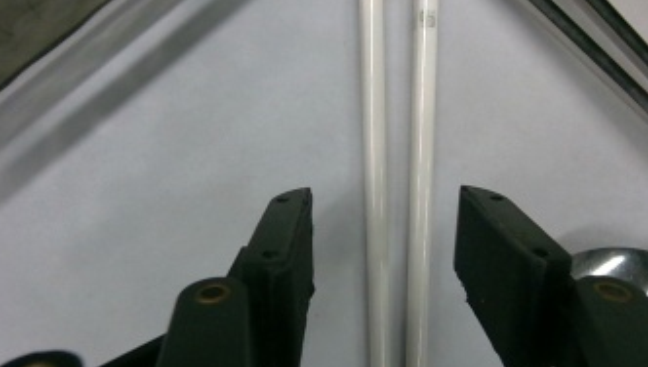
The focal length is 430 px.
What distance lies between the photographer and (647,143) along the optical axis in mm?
135

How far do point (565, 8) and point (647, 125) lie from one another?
0.158 feet

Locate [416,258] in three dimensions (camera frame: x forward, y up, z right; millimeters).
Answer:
(131, -24, 29)

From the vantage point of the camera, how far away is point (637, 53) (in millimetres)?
136

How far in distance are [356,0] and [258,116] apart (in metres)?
0.048

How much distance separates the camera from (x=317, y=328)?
13.0 centimetres

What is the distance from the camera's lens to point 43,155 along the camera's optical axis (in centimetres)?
13.0

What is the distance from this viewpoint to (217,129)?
0.434ft

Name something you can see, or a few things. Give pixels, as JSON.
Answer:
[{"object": "metal spoon", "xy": [637, 274]}]

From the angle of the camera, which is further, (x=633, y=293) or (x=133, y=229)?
(x=133, y=229)

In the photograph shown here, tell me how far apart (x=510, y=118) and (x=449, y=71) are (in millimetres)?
25

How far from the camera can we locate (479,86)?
0.135 m

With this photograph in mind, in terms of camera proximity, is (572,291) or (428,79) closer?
(572,291)

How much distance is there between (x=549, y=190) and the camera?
0.134 m

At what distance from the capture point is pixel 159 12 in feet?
0.437

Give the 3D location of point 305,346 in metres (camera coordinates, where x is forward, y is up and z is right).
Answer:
(0.129, -0.050, -0.005)

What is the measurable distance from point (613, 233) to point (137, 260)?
152 mm
